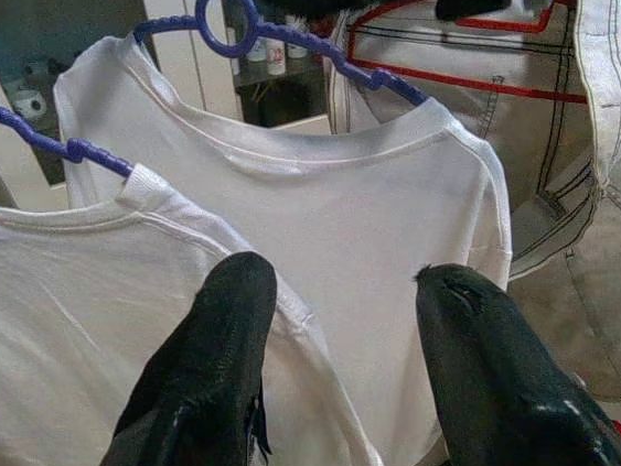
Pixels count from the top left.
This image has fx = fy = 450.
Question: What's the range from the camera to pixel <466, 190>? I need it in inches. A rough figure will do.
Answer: 12 inches

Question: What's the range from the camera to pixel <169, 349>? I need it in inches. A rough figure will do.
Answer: 3 inches

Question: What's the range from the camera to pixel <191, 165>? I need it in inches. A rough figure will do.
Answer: 13 inches

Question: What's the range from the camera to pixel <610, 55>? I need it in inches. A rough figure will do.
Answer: 14 inches

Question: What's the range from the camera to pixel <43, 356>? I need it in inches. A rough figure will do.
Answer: 12 inches

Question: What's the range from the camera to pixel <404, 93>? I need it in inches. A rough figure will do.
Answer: 12 inches

